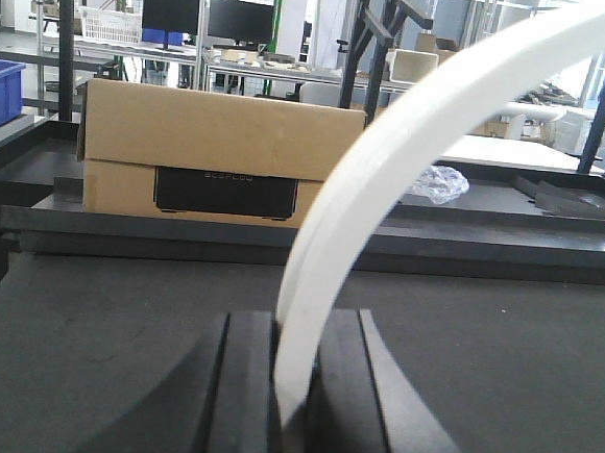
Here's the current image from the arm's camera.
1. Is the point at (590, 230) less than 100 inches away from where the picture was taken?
yes
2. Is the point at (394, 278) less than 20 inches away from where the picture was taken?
no
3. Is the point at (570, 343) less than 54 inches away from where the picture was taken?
yes
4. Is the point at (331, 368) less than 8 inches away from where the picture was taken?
yes
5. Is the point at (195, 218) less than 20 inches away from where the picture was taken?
no
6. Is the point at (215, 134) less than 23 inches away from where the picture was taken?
no
